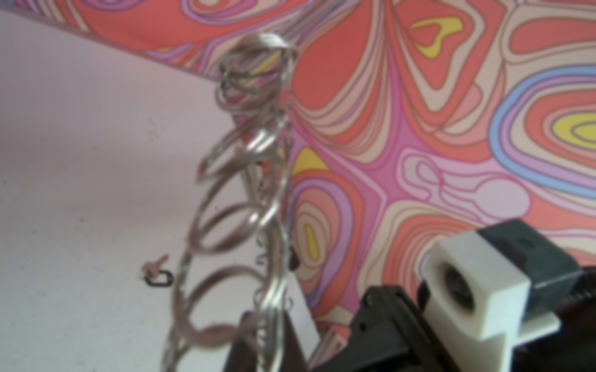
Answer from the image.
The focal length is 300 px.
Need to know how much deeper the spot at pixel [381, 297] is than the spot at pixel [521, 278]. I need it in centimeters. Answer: 7.8 cm
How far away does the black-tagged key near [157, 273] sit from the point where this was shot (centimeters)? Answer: 44.3 cm
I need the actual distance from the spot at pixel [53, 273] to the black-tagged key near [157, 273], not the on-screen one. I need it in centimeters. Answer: 14.0 cm
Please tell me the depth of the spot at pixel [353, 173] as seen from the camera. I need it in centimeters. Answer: 79.0 cm
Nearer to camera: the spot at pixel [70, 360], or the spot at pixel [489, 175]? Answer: the spot at pixel [70, 360]
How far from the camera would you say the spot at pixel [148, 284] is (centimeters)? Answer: 42.7 cm
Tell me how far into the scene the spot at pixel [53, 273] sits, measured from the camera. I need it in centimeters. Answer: 32.7 cm
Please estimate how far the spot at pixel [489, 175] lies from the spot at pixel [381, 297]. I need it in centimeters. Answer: 59.4 cm
